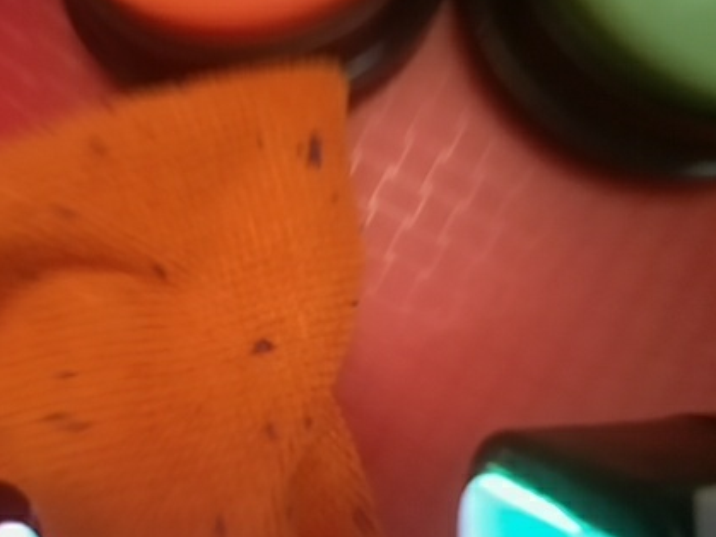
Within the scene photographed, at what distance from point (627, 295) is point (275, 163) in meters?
0.077

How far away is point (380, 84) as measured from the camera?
0.400 feet

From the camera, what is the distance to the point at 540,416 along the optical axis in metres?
0.119

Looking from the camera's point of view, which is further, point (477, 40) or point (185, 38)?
point (477, 40)

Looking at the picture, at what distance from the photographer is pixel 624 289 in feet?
0.404

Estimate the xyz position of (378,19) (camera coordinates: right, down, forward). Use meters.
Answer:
(0.004, -0.046, 0.109)

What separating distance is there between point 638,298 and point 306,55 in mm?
82

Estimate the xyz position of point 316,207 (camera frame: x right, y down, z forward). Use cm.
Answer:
(-0.7, -1.1, 10.1)

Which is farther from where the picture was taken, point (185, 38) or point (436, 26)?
point (436, 26)

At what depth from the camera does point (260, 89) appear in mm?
99

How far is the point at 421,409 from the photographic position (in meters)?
0.117

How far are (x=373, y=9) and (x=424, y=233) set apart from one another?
0.143ft

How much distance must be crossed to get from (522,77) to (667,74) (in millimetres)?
25

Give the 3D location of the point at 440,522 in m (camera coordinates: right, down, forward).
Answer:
(0.017, 0.052, 0.116)

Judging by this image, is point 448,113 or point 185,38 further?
point 448,113

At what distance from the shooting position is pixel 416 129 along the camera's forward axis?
122mm

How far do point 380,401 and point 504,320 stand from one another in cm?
3.0

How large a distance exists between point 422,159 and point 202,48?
0.049 m

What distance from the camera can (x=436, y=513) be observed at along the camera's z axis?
0.379ft

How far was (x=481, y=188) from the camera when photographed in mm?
122

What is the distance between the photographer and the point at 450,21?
12.4cm
